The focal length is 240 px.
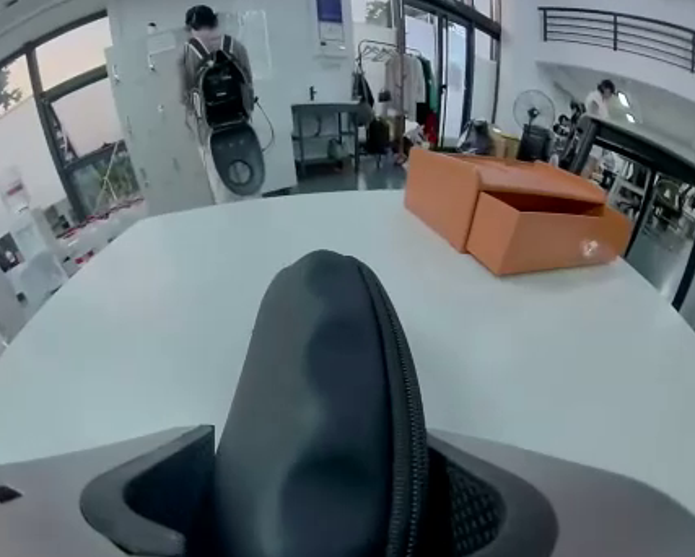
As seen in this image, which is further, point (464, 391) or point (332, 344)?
point (464, 391)

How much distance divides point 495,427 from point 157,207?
8.169ft

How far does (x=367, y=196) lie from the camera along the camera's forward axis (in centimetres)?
40.1

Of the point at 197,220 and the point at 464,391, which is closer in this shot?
the point at 464,391

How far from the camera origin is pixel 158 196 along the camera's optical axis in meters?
1.721

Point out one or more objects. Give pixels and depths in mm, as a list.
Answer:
- case (324, 412): 67 mm

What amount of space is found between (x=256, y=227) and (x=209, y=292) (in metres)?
0.144

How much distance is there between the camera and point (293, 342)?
91 millimetres

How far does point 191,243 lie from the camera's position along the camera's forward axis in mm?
288

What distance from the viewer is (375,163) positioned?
3.036 m

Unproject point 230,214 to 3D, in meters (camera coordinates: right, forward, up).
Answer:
(-0.187, 0.368, 0.108)

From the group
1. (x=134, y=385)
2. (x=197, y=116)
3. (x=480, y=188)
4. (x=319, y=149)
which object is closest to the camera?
(x=134, y=385)

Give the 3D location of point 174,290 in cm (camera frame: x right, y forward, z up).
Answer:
(-16.6, 20.3, -0.9)

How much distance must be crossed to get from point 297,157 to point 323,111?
1.904 ft

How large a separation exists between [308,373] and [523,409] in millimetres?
130

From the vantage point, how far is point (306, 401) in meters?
0.071

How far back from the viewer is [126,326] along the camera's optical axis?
0.160 m

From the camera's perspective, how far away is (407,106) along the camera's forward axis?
2776mm
